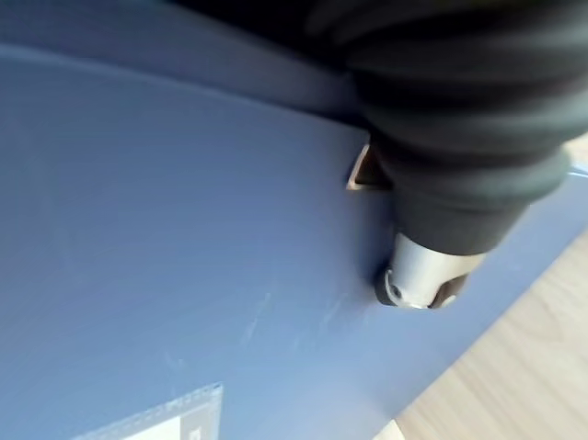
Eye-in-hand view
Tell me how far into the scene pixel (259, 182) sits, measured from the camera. 0.069 m.
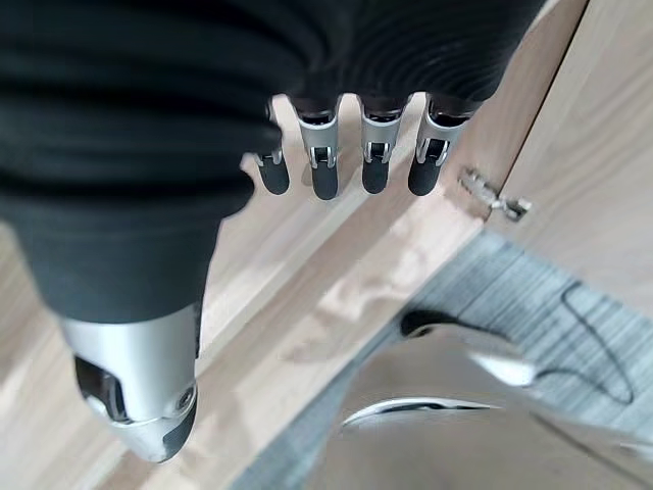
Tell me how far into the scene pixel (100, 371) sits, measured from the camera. 0.066 m.
